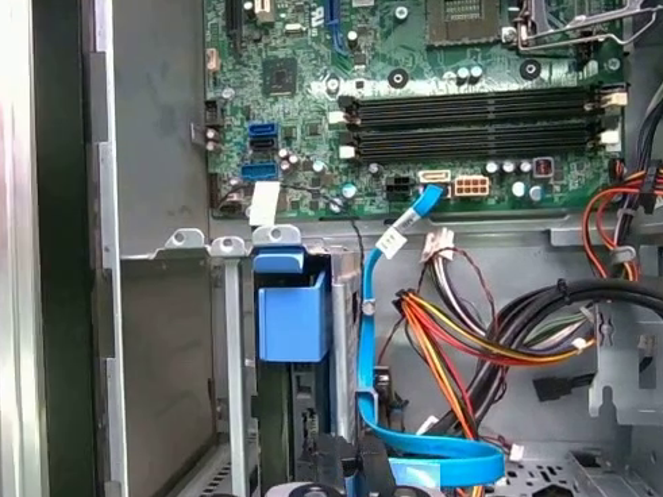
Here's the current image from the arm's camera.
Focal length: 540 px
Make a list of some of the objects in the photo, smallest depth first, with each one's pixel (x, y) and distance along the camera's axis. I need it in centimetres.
blue flat cable: [458, 462]; 16.6 cm
blue plastic latch: [284, 259]; 18.5 cm
blue plastic latch: [293, 322]; 19.0 cm
black memory slot: [573, 135]; 30.0 cm
black memory slot: [451, 110]; 31.1 cm

